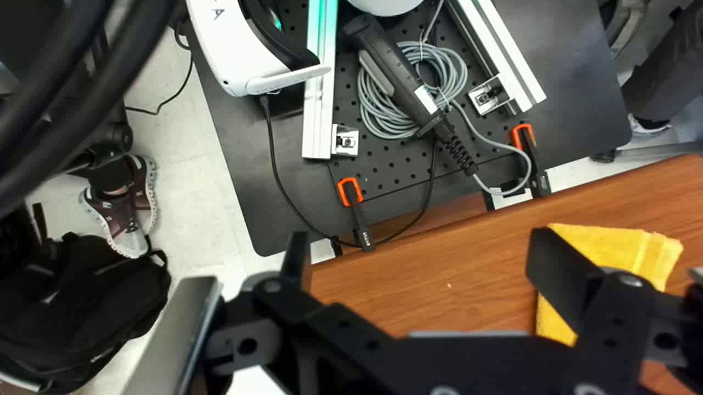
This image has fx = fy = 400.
[request] Could you estimate how far the black base plate seen at (241, 181) is from the camera?
A. 311 millimeters
B. 589 millimeters
C. 1117 millimeters
[reply] B.
[request] Find the depth of the towel seen at (620, 249).
A. 124 millimeters
B. 254 millimeters
C. 520 millimeters
D. 61 millimeters
[reply] C.
[request] Which one is more distant from the lens: the spot at pixel (205, 343) or the table seen at (395, 297)?
A. the spot at pixel (205, 343)
B. the table seen at (395, 297)
[reply] B.
[request] Tell me the distance from the camera to the spot at pixel (430, 109).
A. 775 millimeters
B. 537 millimeters
[reply] B.
[request] Give me the depth of the spot at pixel (83, 310).
A. 402 millimeters
B. 1080 millimeters
C. 1772 millimeters
D. 659 millimeters
[reply] B.
[request] Find the distance between the spot at pixel (370, 275) and the camera.
A. 1185 millimeters
B. 558 millimeters
[reply] B.
